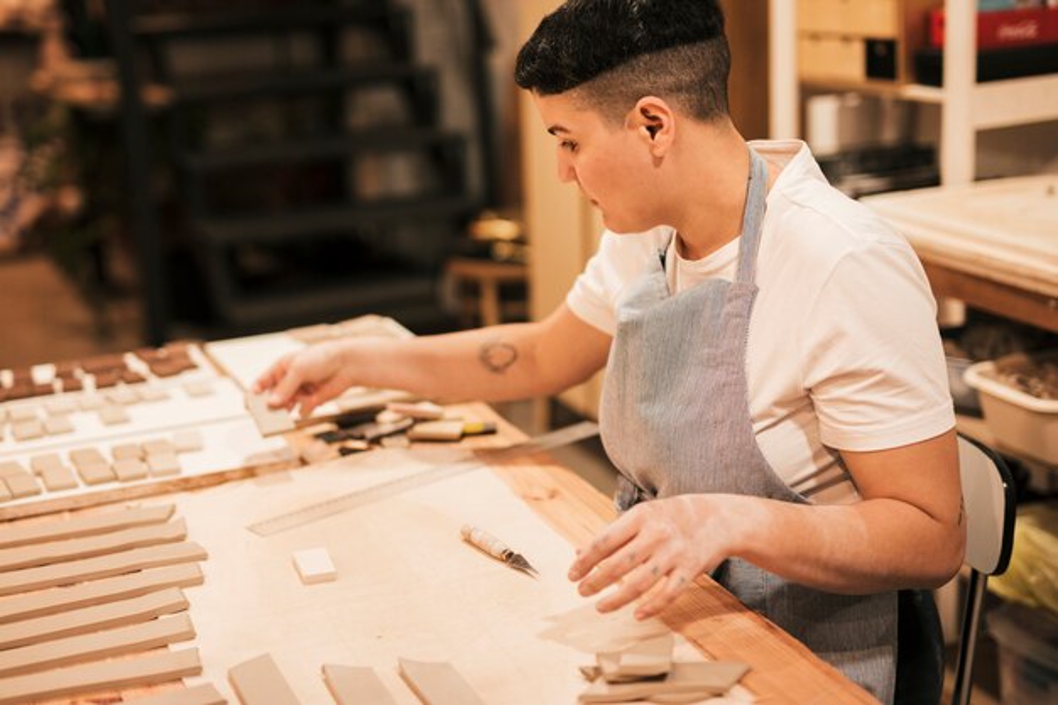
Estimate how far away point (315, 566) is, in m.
1.583
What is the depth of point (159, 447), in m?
1.970
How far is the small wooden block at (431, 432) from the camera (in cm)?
201.0
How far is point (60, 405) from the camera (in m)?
2.164
